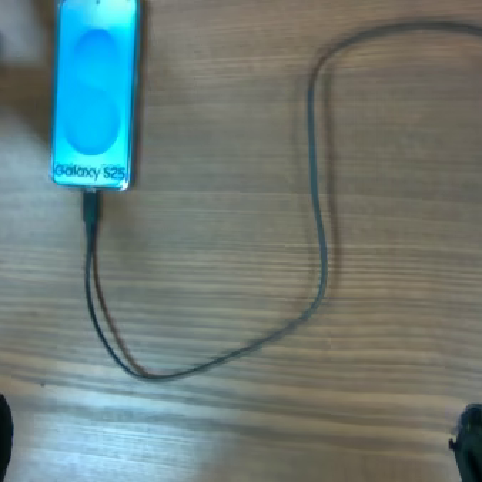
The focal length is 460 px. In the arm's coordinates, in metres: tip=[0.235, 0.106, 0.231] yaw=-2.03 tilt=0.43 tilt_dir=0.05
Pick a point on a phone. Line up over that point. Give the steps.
Phone: at (94, 91)
Going straight down, the gripper lands at: (311, 285)
Offset right in the picture: about -0.166 m
Offset up in the picture: about 0.146 m
Picture right, in the arm's axes = (cos(yaw), sin(yaw)) = (cos(-2.03), sin(-2.03)) = (-0.443, -0.896)
Picture up, in the arm's axes = (-sin(yaw), cos(yaw)) = (0.896, -0.443)
Move = offset right * picture right + offset up * picture up = -0.166 * (-0.443, -0.896) + 0.146 * (0.896, -0.443) = (0.204, 0.084) m
New position = tip + move = (0.235, 0.106) + (0.204, 0.084) = (0.439, 0.190) m
Length of the move = sqrt(0.204^2 + 0.084^2) = 0.221 m
Lined up to begin with (within 0.02 m)? 0.221 >= 0.02, so no
